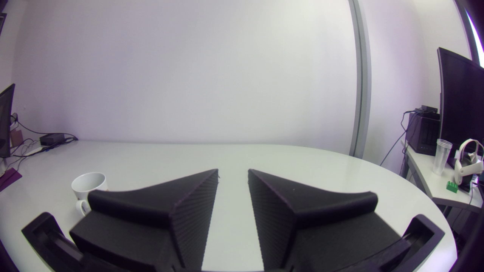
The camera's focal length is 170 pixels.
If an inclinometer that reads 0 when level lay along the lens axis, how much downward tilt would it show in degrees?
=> ~15 degrees
